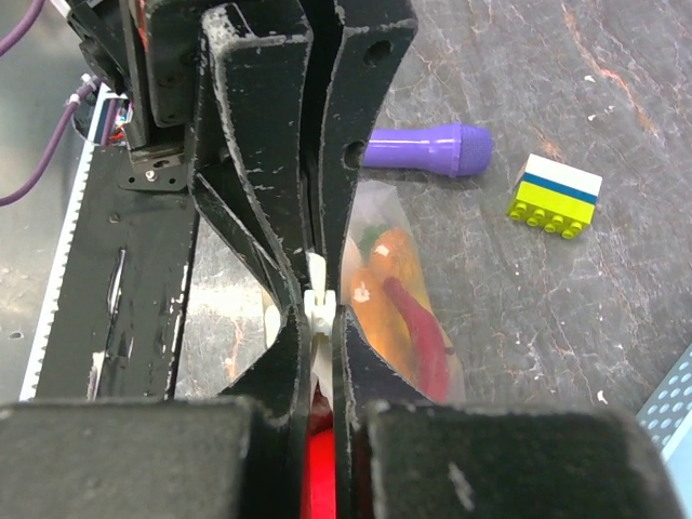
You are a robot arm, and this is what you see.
1. What's the z-distance of the zipper at <317, 306> from the camera? Measure in centimetres.
Roughly 13.8 centimetres.
2. Is the yellow block at <550, 197> less than 100 centimetres out from the lens?
Yes.
3. How distant is the orange carrot at <393, 252> from the zipper at <317, 306>? Measure in centimetres.
Roughly 28.8 centimetres.
4. Let me know the depth of the orange carrot at <393, 252>. Measure in centimetres.
Roughly 42.1 centimetres.
5. What is the true 3D distance from the yellow block at <550, 197> to the spot at <93, 313>? Measure in centimetres.
Roughly 41.1 centimetres.
6. Tell me the distance between the spot at <337, 28> and the spot at <421, 495>. Measure in centimetres.
Roughly 10.2 centimetres.
7. Calculate the distance from the spot at <691, 417> to the spot at <689, 75>. Measure in centimetres.
Roughly 36.5 centimetres.
